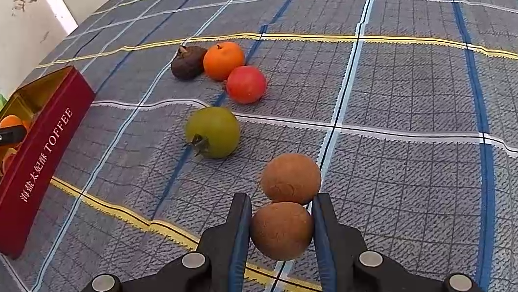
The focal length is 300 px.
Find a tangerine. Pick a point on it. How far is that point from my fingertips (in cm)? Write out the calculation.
Where the fingertips would meet: pixel (283, 208), depth ≈ 12.9 cm
Tangerine: pixel (224, 61), depth ≈ 26.0 cm
Forward = object depth - fingertip depth = 26.0 - 12.9 = 13.1 cm
Right of the fingertips ≈ -5.1 cm
Down from the fingertips ≈ -9.3 cm
Distance = √(forward² + right² + down²) = √(13.1² + (-5.1)² + (-9.3)²) = 16.9 cm
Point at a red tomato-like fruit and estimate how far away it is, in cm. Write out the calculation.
Position in the image: (247, 84)
Opposite edges: (225, 82), (266, 88)
Size in the image = √((266 - 225)² + (88 - 82)²) = 41 px
Real size ≈ 3.3 cm
Distance from the camera = focal length × real size / size in the image = 300 × 3.3 / 41 = 24.1 cm
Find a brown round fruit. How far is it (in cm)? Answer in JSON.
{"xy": [281, 230], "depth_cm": 10.7}
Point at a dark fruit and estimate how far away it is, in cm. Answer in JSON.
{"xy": [188, 61], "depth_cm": 28.2}
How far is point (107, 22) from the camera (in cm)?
55.3
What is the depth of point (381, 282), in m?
0.07
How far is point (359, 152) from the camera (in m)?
0.19
